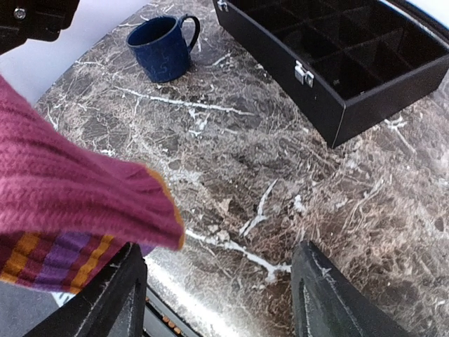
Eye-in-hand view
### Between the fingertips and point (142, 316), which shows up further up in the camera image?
the fingertips

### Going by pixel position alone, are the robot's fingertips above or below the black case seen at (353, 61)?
below

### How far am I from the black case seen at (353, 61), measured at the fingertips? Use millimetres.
287 millimetres

